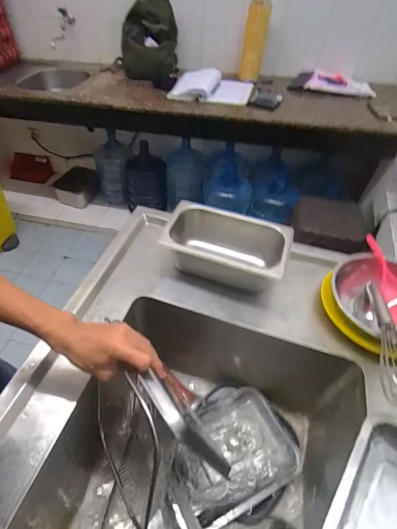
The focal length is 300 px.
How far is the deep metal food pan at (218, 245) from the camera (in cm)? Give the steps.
Opposite edges: (162, 231), (286, 263)
Real size ≈ 28.6 cm
Apparent size = √((286 - 162)² + (263 - 231)²) = 128 px
Depth = focal length · real size / apparent size = 300 · 28.6 / 128 = 67.0 cm
